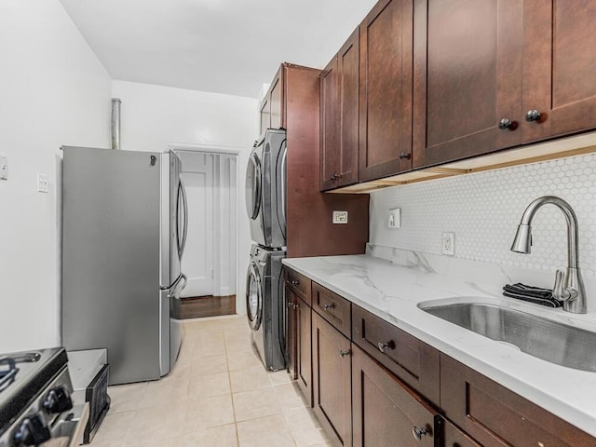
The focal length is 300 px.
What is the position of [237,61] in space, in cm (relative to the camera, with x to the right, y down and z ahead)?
(-57, -153, 279)

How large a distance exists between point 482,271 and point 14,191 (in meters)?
2.39

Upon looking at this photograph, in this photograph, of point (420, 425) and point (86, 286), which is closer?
point (420, 425)

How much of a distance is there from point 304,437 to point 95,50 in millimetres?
3382

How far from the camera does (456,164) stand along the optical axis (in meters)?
1.18

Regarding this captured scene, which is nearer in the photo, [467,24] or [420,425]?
[420,425]

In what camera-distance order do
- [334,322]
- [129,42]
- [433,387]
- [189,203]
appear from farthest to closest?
1. [189,203]
2. [129,42]
3. [334,322]
4. [433,387]

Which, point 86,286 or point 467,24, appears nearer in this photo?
point 467,24

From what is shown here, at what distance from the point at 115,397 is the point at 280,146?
2041mm

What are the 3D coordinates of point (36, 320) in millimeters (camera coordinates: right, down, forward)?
(-1546, 576, 1747)

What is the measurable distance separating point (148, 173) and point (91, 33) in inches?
52.8

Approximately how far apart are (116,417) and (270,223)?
1.51 m

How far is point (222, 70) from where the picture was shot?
9.67ft

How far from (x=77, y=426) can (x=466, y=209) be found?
166cm

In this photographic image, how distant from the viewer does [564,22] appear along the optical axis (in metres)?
0.73

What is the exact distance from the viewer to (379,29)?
1468 millimetres

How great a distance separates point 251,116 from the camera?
358 centimetres

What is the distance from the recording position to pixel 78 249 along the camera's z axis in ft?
6.67

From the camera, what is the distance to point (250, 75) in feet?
10.0

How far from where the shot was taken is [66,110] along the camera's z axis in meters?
2.14

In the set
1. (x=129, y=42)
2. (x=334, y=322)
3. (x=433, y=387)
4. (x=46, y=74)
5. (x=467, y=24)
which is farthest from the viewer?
(x=129, y=42)

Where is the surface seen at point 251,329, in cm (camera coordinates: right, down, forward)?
(-40, 92, 257)

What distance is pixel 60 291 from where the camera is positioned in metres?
2.01
